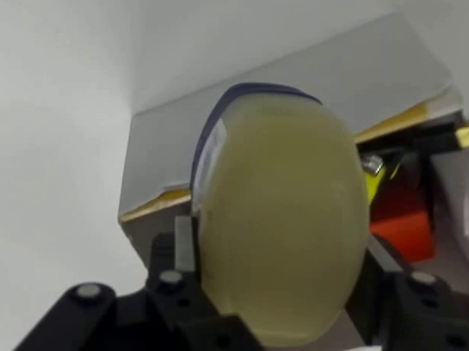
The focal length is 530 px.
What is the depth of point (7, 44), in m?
0.324
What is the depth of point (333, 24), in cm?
30.9
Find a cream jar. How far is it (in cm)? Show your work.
Location: (286, 202)
Opposite edges: (197, 227), (368, 203)
Span in pixels = sqrt((368 - 197)^2 + (227 - 203)^2) = 173 px
True span ≈ 4.6 cm
Depth = focal length * true span / span in pixels = 530 * 4.6 / 173 = 14.1 cm
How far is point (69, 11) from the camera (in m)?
0.309
